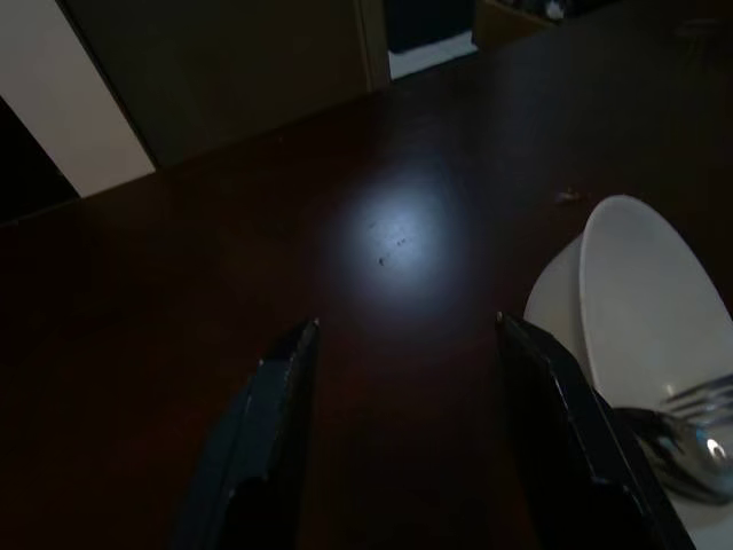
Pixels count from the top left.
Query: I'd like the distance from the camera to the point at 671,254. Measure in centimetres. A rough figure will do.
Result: I'd say 21 cm.
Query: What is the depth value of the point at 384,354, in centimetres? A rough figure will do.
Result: Approximately 25 cm.
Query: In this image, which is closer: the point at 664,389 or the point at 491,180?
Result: The point at 664,389 sits closer.
